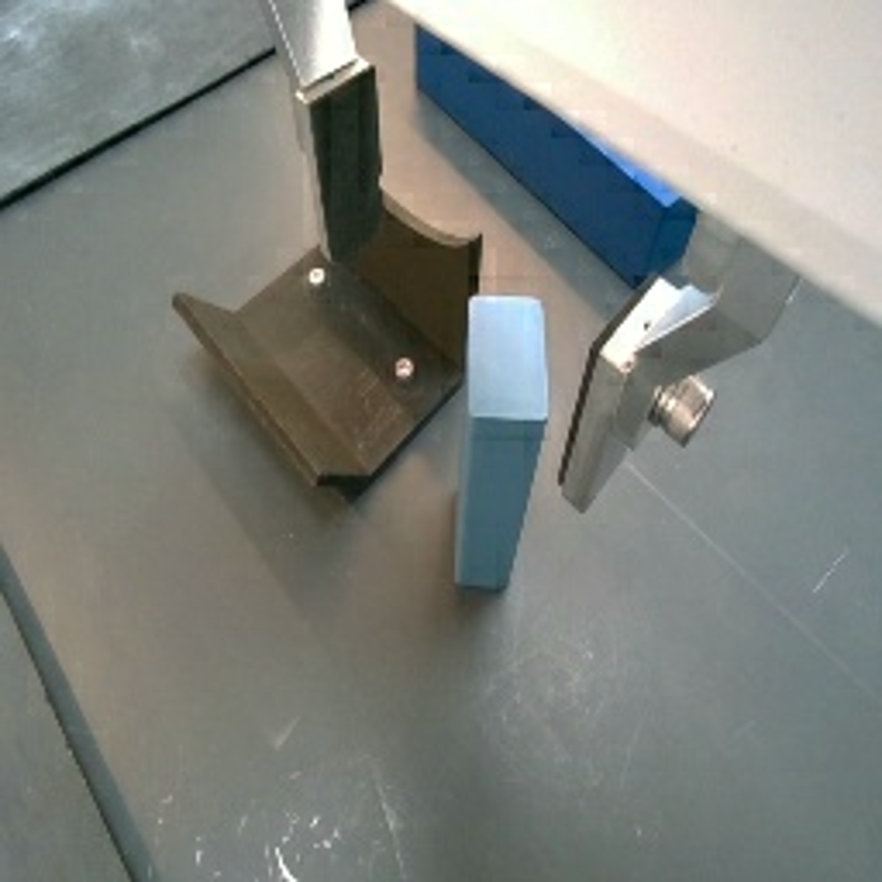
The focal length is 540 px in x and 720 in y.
I'm curious how wide the block at pixel (508, 373) is. Report lengths in m. Just the number. Answer: 0.025
What distance separates the block at pixel (508, 373) from the camera, in m? Just the number. Answer: 0.176
